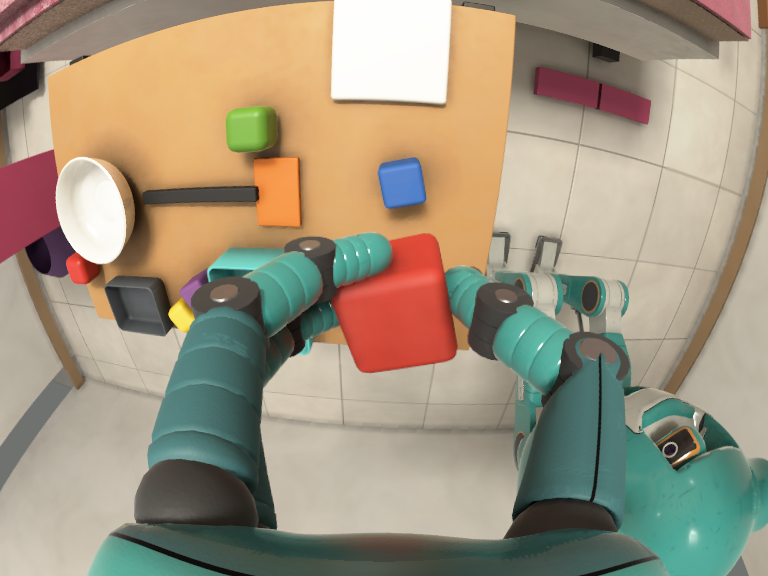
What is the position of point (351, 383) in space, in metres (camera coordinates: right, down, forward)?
(-0.146, 0.428, 1.516)

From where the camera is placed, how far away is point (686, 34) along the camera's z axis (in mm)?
361

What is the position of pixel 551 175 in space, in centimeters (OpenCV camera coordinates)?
(55.9, -37.5, 102.9)

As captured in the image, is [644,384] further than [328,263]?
Yes

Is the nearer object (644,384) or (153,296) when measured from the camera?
(153,296)

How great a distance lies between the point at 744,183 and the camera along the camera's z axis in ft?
3.029

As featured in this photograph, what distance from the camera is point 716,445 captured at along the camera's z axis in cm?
33.1

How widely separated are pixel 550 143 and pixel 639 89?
16.93 inches

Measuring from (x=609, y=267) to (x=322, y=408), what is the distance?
143.6 centimetres

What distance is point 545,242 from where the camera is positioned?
1123mm

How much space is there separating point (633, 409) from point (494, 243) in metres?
0.785

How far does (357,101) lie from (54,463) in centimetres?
223.3

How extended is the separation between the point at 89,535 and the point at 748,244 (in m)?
3.221

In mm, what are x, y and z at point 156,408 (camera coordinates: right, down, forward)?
(-1291, 684, 1603)

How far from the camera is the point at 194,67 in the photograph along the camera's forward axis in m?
0.279

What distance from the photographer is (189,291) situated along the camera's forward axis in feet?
1.211

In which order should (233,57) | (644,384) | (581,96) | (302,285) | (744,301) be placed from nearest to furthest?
1. (302,285)
2. (233,57)
3. (581,96)
4. (744,301)
5. (644,384)

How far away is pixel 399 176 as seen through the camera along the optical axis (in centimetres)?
30.0

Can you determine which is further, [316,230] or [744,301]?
[744,301]

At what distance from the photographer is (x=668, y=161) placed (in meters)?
0.947

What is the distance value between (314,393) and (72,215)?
1.370 metres

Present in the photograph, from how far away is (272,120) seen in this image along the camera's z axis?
29.1 cm

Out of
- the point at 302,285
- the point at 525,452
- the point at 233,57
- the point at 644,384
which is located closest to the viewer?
the point at 302,285
